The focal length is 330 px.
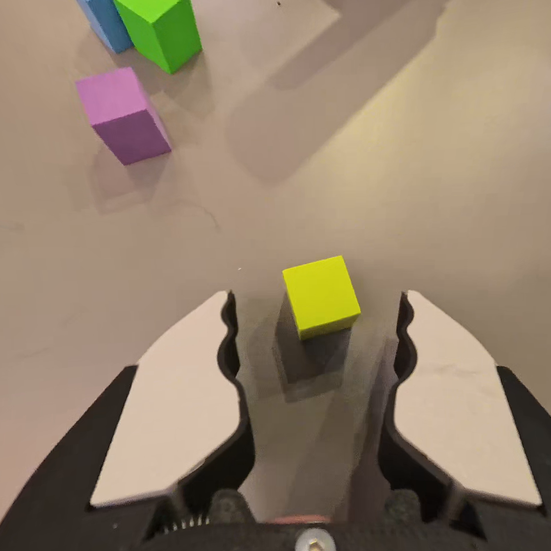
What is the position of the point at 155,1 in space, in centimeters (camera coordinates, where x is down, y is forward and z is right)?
(-12.6, 18.5, -5.3)

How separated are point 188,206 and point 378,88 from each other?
123 mm

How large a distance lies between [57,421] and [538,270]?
0.751 ft

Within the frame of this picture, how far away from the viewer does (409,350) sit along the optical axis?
0.291ft

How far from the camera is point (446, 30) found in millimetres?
206

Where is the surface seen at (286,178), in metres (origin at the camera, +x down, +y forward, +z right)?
(-0.047, 0.177, 0.008)

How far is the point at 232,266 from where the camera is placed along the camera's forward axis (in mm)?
162

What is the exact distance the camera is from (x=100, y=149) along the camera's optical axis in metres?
0.190

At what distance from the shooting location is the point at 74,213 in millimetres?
177

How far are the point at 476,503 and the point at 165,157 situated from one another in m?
0.189

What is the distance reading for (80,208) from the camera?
17.8 centimetres

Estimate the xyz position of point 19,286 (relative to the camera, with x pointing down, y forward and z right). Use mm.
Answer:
(7, 166, -111)

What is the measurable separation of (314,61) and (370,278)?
0.429 feet

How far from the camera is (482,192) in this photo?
16.7 cm

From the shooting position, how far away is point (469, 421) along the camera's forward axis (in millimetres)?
64

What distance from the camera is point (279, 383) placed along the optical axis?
141 mm

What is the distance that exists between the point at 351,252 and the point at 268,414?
8.5 centimetres
